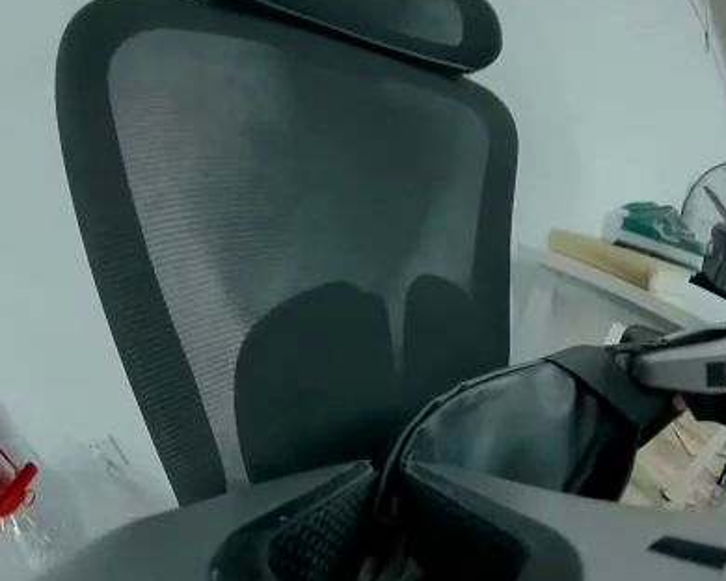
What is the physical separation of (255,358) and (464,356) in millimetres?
260

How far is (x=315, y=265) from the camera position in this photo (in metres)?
0.26

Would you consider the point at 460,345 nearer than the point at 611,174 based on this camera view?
Yes

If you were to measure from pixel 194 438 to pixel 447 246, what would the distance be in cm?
33.1

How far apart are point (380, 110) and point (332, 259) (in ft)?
0.58

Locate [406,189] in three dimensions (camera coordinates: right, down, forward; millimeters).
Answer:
(48, -116, 311)

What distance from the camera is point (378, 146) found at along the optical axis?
29.2 cm

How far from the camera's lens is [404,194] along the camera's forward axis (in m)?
0.31

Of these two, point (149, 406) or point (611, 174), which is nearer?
point (149, 406)

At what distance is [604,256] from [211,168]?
1.754 feet

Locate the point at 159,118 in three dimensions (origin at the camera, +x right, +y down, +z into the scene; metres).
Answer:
(-0.169, -0.145, 0.192)

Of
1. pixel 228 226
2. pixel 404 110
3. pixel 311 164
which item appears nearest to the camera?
pixel 228 226

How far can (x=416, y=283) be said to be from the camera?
0.32 meters

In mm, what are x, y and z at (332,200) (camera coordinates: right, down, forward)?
(-30, -89, 272)

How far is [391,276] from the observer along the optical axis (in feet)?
0.98

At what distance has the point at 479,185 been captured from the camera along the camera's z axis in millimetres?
366

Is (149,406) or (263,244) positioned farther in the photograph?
(263,244)

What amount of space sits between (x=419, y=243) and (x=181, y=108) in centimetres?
27.0

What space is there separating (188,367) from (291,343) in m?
0.09

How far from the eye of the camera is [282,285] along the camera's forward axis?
244 mm

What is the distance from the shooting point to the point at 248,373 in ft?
0.72

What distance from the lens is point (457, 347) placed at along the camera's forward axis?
344 millimetres

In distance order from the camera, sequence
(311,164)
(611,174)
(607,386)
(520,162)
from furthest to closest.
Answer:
(611,174) > (520,162) > (311,164) > (607,386)
